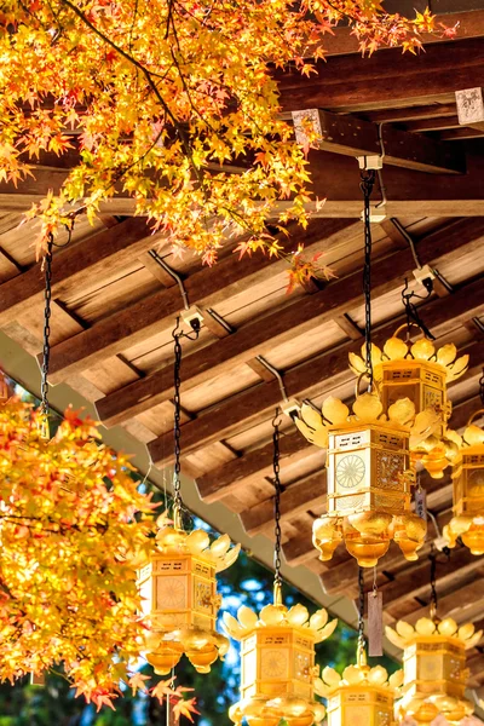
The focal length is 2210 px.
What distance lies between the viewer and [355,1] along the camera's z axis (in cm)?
572

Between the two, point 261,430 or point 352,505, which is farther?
point 261,430

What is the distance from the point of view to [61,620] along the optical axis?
15.1 feet

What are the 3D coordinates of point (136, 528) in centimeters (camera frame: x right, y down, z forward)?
(-22, 35, 463)

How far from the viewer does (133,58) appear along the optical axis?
5.19 m

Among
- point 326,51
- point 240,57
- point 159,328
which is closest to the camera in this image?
point 240,57

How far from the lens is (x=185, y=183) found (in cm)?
580

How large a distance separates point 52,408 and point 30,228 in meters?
1.75

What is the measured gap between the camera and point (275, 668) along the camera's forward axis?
887 centimetres

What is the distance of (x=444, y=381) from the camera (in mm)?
7844

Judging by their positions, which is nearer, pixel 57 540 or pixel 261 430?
pixel 57 540

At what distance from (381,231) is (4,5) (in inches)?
163

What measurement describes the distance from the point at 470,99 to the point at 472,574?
23.2 feet

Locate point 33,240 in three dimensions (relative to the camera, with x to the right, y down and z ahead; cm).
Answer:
(-82, -48, 873)

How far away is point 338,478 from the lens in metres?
7.08

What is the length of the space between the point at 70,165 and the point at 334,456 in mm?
1269

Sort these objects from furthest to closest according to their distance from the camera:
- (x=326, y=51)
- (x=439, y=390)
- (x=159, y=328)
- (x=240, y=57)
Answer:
(x=159, y=328) > (x=439, y=390) > (x=326, y=51) > (x=240, y=57)

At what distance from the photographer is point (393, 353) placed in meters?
7.74

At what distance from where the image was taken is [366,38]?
6438 millimetres

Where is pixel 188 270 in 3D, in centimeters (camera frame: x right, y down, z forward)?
(-22, -38, 900)

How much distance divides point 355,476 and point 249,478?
382 cm

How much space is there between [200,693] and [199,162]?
17244 mm
